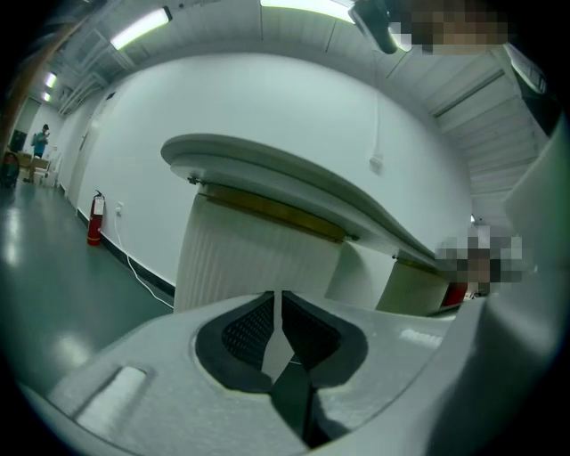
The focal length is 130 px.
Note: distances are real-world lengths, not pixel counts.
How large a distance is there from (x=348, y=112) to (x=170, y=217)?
5.037 feet

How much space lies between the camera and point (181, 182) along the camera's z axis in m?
0.68

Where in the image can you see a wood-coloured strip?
(276, 209)

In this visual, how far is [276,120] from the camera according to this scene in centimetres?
79.1

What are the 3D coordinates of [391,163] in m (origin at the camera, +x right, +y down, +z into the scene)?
(0.871, -0.531, 0.867)

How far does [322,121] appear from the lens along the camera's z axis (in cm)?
82.5

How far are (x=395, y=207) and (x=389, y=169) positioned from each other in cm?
31.3

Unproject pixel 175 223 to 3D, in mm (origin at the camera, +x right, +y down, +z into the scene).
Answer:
(-638, -25, 663)

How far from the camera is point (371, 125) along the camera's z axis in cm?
87.3

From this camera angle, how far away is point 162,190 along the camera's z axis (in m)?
0.68

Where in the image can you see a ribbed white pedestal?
(253, 263)

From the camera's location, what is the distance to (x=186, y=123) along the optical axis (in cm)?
72.2

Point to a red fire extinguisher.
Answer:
(93,219)

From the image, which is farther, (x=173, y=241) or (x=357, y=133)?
(x=357, y=133)

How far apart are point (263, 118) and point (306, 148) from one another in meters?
0.39

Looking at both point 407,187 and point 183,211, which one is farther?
point 407,187

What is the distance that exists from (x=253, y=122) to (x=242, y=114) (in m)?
0.12

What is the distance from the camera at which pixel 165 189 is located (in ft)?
2.24

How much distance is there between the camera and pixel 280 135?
78.6 cm
